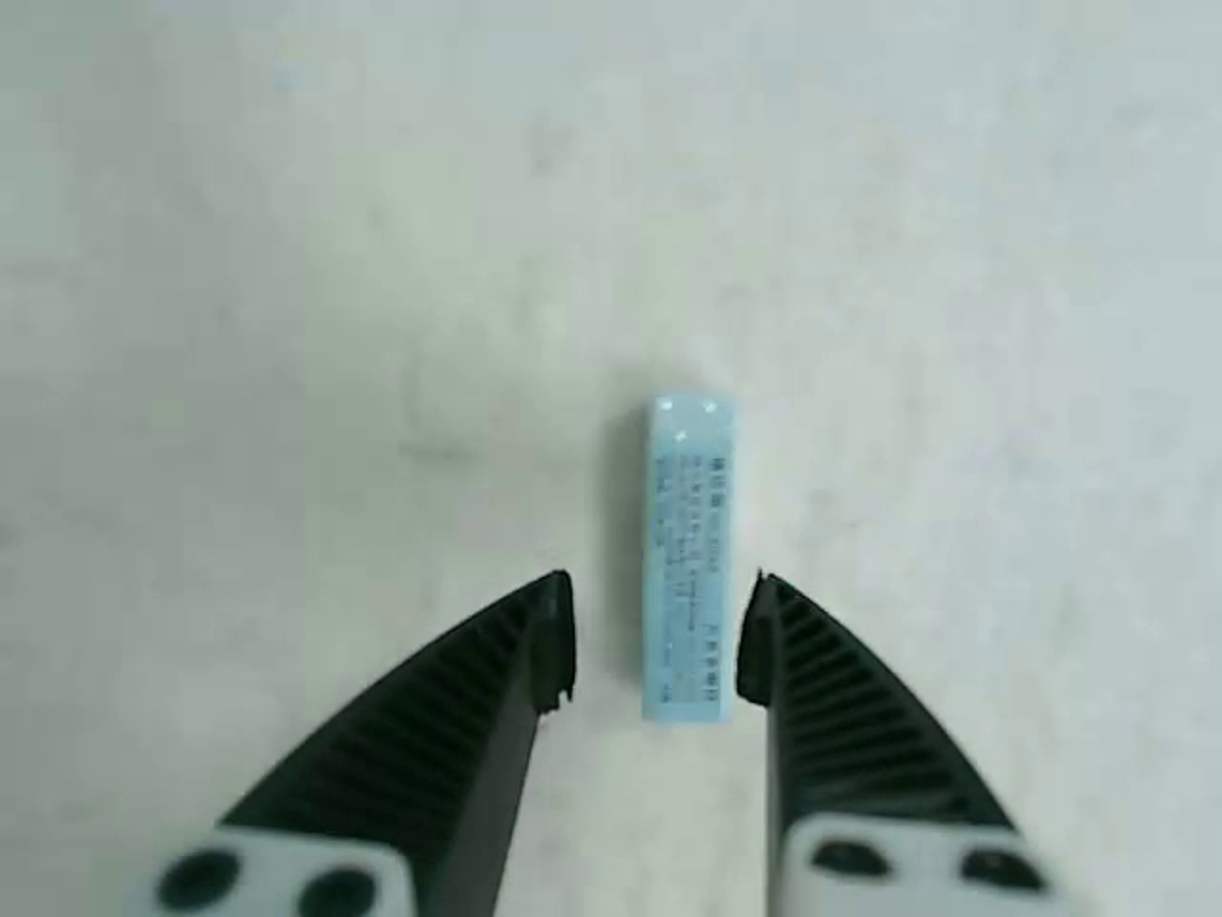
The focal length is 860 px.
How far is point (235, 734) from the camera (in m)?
0.17
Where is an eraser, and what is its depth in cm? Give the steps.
Location: (690, 478)
Endpoints: (685, 721), (692, 395)
Span in pixels = √((692 - 685)² + (721 - 395)²) = 326 px
True span ≈ 6.0 cm
Distance = focal length × true span / span in pixels = 860 × 6.0 / 326 = 15.8 cm
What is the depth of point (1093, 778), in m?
0.17
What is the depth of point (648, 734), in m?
0.17
